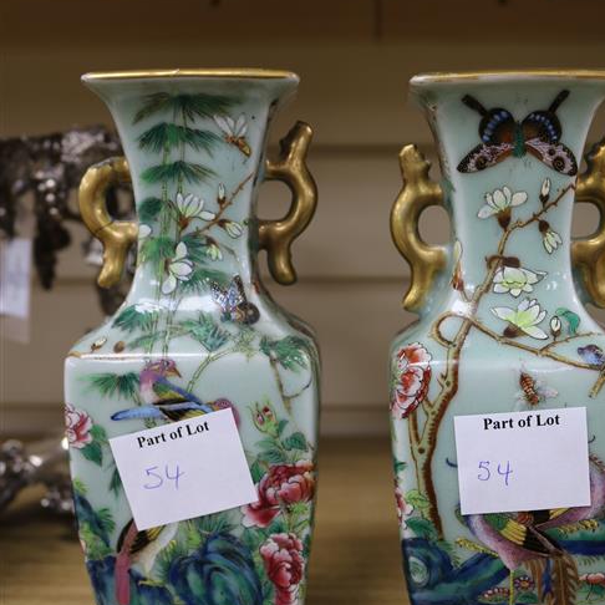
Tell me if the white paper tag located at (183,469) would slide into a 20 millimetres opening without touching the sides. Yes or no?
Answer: no
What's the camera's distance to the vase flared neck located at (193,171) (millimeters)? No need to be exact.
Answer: Measured from the camera, the vase flared neck located at (193,171) is 544 millimetres away.
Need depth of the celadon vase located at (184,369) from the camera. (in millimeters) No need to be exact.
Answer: The distance from the camera to the celadon vase located at (184,369) is 532 millimetres.
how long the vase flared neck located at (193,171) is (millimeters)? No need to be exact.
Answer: Judging from the image, the vase flared neck located at (193,171) is about 92 millimetres long.
